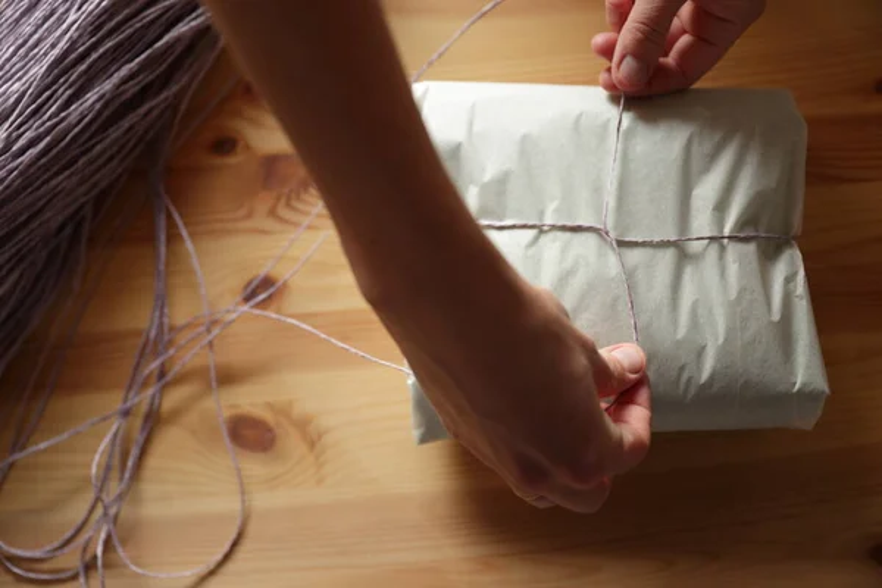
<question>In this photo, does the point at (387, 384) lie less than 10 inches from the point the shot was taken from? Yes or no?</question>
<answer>No</answer>
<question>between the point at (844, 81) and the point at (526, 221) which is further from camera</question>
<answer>The point at (844, 81)</answer>
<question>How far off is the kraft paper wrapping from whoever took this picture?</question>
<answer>22.9 inches</answer>
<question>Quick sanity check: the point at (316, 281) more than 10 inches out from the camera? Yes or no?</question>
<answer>Yes</answer>
